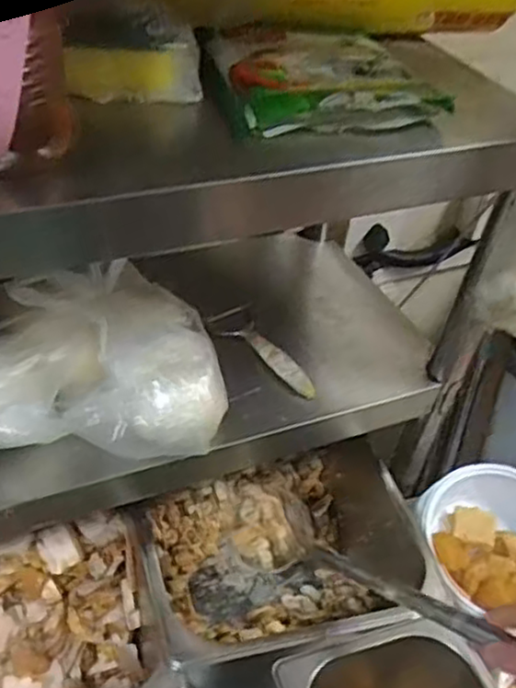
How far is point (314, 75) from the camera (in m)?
0.52
